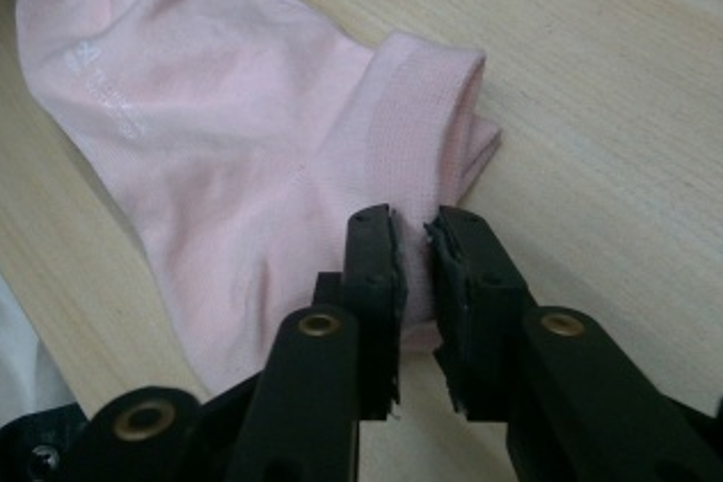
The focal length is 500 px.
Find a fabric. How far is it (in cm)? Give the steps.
Location: (250, 126)
Edge pixels: (107, 185), (481, 62)
Size in the image = sqrt((481 - 107)^2 + (185 - 62)^2) = 394 px
Actual size: about 9.3 cm
Distance from the camera = focal length * actual size / size in the image = 500 * 9.3 / 394 = 11.8 cm
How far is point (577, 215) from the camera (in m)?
0.120
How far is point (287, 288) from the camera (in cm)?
10.2
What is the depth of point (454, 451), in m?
0.112
